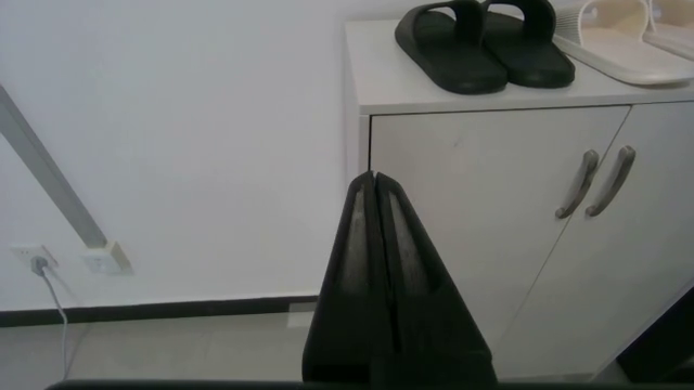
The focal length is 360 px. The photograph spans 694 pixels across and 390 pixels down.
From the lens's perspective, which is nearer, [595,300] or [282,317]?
[595,300]

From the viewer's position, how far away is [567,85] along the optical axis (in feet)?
1.150

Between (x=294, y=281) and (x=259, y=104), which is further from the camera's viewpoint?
(x=294, y=281)

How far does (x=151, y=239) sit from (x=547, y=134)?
0.820 meters

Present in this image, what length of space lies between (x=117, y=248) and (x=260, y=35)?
60.8 centimetres

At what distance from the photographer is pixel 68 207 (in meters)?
0.729

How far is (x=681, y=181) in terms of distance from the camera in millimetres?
417

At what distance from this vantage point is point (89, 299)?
3.120 feet

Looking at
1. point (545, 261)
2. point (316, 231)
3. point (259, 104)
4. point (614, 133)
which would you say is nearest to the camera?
point (614, 133)

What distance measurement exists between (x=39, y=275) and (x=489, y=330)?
1.024 m

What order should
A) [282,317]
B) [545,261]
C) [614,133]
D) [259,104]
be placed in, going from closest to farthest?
[614,133], [545,261], [259,104], [282,317]

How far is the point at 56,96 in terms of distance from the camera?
1.963 feet

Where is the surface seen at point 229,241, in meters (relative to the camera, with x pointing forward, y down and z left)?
(0.841, 0.094, 0.271)

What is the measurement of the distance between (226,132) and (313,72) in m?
0.202

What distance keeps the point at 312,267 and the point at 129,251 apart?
44.3 centimetres

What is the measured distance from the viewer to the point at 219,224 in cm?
80.5

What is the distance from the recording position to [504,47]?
15.27 inches

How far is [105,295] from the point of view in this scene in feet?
3.101

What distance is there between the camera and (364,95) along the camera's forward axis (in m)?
0.332

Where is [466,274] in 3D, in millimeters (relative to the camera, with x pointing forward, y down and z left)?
(504, 105, -177)

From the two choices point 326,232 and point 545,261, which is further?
point 326,232

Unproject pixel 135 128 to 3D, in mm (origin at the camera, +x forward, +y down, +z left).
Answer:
(641, -134, 380)

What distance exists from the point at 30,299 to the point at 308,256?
2.465 ft
